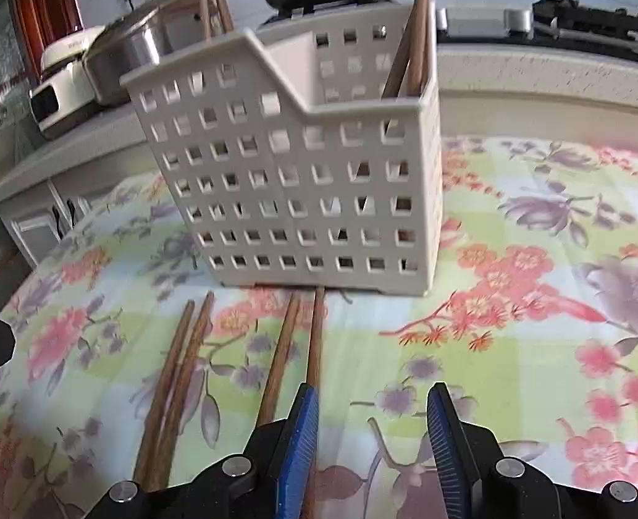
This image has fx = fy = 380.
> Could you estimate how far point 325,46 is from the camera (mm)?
Point 325,46 sits about 199 millimetres away.
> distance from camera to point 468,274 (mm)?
Its depth is about 207 millimetres.
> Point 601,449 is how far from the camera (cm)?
Depth: 10.8 centimetres.
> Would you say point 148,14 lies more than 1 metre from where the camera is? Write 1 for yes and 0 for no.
0
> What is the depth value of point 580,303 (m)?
Approximately 0.169 metres.
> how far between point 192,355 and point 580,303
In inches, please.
About 8.6 inches.
